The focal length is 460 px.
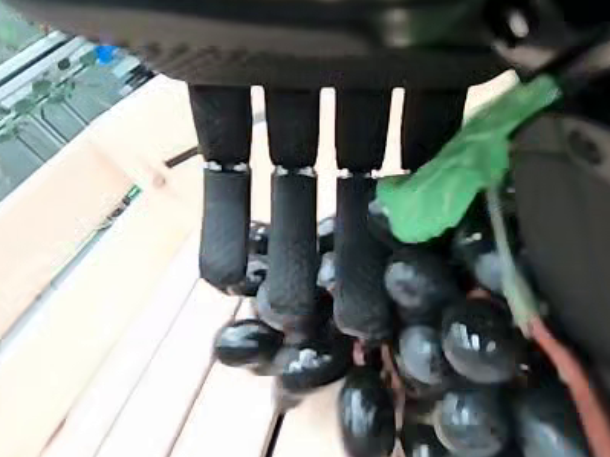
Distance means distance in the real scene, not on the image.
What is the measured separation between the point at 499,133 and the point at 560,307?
1.63 inches

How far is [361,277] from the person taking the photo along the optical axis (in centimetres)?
12.9

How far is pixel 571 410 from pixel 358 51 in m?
0.084

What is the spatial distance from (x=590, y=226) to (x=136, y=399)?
22.8cm

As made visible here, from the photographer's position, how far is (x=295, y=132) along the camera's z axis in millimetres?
127

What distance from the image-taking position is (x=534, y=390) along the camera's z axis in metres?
0.101

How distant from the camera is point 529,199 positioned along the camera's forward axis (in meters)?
0.089

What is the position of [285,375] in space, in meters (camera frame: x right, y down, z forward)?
(-0.007, 0.049, 0.154)

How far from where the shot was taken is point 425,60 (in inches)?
2.70

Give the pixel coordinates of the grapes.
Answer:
[450, 372]

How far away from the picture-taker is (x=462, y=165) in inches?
4.36

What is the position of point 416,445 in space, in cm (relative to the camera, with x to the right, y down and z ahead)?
(3.0, 5.8, 12.2)

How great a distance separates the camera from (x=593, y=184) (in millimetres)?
74

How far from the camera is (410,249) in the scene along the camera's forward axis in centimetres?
12.1

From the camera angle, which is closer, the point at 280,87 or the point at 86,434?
the point at 280,87

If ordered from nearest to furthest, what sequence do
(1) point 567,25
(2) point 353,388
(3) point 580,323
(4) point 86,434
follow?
(1) point 567,25 < (3) point 580,323 < (2) point 353,388 < (4) point 86,434

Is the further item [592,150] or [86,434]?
[86,434]
